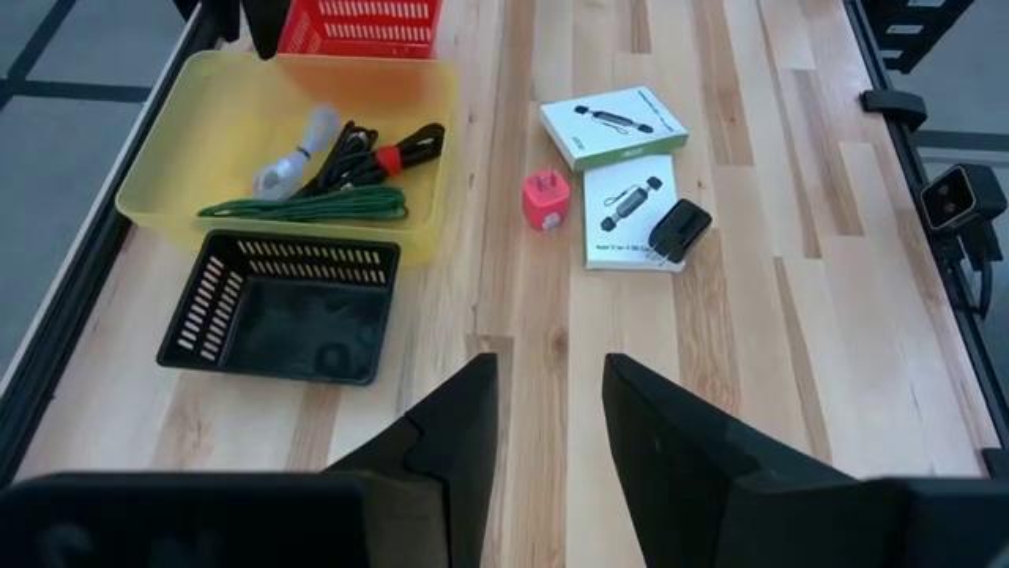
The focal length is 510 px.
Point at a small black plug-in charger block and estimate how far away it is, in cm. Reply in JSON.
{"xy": [685, 223], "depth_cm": 40.8}
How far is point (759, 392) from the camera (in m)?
0.394
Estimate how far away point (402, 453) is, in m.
0.065
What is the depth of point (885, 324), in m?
0.419
